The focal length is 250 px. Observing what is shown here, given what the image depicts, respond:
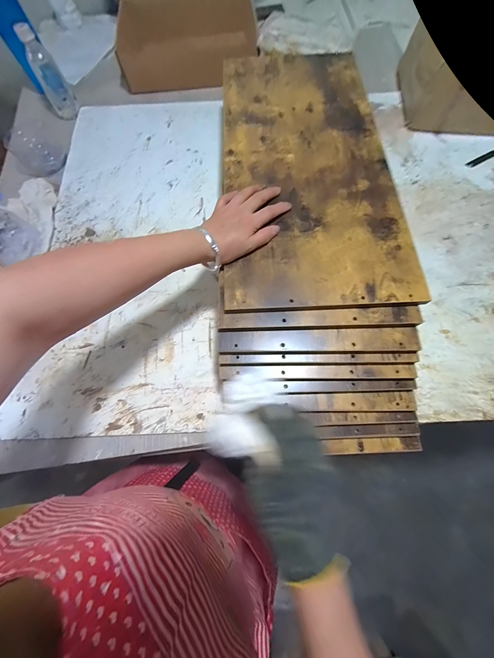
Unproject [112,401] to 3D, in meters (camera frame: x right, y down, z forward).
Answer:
(-0.226, 0.122, 0.415)

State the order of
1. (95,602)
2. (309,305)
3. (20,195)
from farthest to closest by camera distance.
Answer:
(20,195) → (309,305) → (95,602)

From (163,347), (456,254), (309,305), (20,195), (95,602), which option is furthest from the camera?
(20,195)

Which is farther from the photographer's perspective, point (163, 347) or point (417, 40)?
point (417, 40)

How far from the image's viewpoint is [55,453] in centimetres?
39.7

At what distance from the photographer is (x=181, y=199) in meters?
0.562

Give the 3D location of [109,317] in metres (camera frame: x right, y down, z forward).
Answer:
(-0.260, -0.022, 0.465)

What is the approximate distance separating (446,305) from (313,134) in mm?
396

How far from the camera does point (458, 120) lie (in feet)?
2.204

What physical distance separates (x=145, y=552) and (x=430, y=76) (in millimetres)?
930

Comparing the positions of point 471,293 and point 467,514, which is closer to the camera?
point 471,293

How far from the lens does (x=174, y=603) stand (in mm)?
179

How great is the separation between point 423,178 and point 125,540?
2.630 ft

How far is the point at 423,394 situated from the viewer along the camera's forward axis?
40.4 centimetres

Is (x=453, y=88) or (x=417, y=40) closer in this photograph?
(x=453, y=88)

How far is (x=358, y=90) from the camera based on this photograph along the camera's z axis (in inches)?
19.18

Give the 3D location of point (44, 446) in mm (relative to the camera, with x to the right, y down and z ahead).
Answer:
(-329, 191, 401)

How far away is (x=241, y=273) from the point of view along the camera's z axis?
349mm

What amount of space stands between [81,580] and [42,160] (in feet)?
2.624

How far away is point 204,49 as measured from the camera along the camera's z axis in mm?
755

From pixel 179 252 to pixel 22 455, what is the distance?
0.423 m

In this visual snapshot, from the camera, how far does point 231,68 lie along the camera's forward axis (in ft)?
1.666

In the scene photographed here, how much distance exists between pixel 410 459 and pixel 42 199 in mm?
1621
